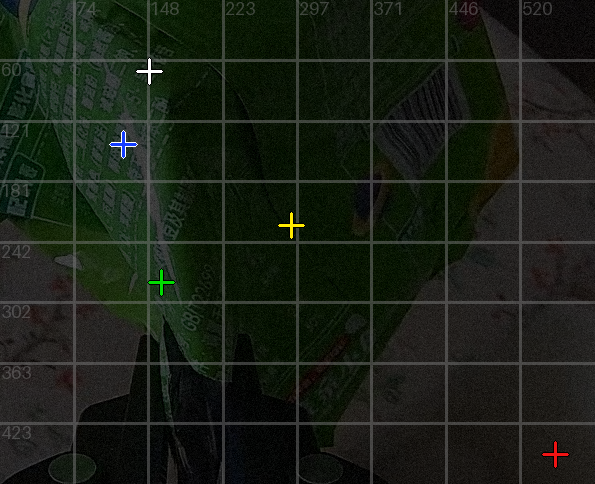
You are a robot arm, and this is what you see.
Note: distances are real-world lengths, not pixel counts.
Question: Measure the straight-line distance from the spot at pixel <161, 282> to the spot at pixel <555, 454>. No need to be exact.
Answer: 12 in

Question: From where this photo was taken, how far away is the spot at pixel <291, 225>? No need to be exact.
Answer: 4 in

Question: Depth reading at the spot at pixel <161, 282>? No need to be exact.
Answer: 3 in

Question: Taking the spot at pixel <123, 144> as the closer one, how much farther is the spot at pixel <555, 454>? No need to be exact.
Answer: 9 in

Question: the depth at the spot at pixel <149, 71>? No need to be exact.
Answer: 3 in

